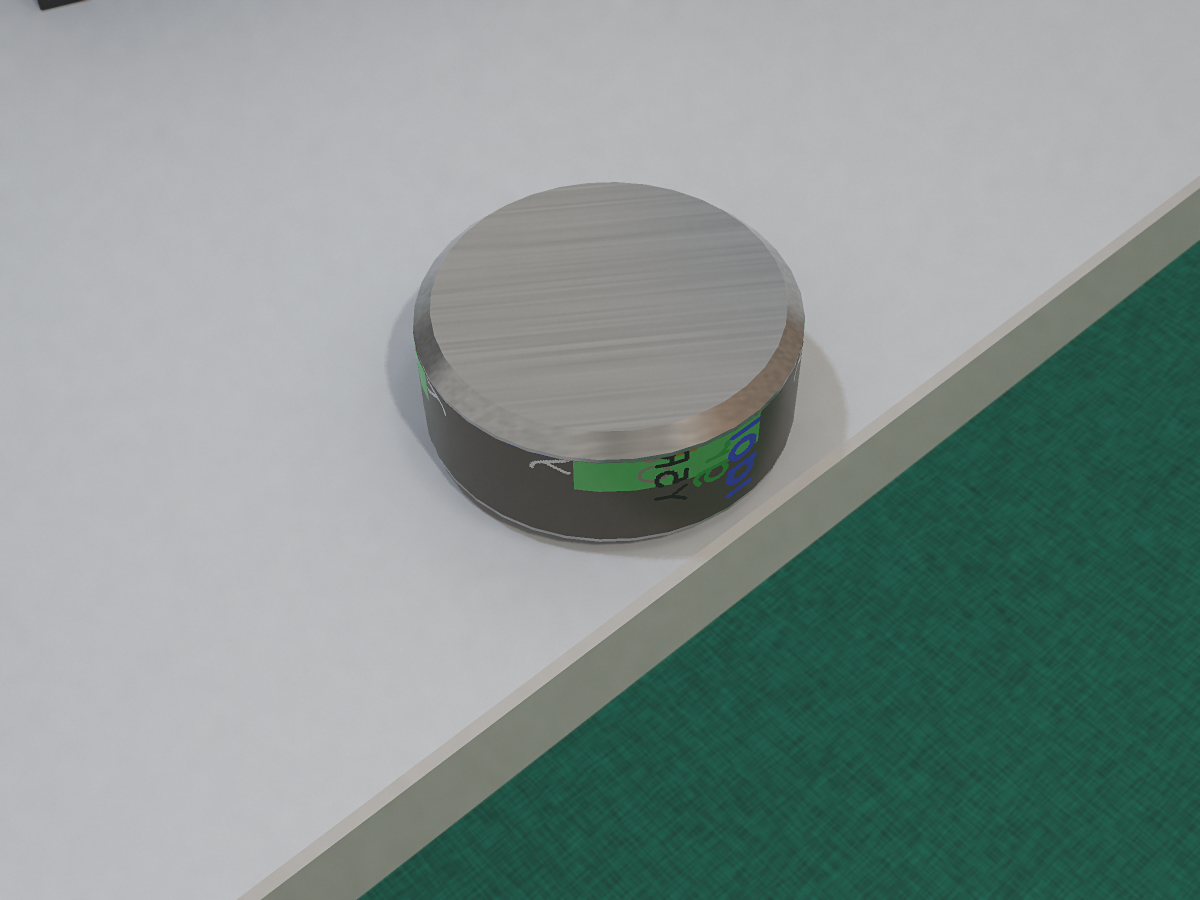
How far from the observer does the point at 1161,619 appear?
45.98 inches

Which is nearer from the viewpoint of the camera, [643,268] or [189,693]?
[189,693]

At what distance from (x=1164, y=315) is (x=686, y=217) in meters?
1.148

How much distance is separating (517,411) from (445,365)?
0.068 ft

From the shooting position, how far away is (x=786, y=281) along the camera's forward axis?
0.333m

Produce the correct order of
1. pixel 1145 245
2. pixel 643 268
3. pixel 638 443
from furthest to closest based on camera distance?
pixel 1145 245 > pixel 643 268 > pixel 638 443

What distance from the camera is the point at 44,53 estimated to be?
0.449 metres

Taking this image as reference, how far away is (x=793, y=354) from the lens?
1.055 feet

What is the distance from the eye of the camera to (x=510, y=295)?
33.0cm

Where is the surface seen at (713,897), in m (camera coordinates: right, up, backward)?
(0.076, -0.301, -1.027)

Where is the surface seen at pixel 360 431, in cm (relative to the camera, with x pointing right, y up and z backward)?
(-5.5, 0.4, -35.2)

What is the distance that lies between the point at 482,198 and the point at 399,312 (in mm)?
47

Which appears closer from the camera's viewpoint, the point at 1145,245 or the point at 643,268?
the point at 643,268

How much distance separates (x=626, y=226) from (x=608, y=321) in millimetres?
31

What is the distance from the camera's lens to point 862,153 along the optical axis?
0.415 metres

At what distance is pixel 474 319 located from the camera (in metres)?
0.325

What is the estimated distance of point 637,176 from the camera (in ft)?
1.344

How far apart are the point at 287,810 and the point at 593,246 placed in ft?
0.449

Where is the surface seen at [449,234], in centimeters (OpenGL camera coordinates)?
(-3.9, 5.6, -39.5)

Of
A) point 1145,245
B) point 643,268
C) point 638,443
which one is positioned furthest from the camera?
point 1145,245

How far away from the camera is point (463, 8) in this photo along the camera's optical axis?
0.462m

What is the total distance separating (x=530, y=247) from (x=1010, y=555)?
94.2 centimetres
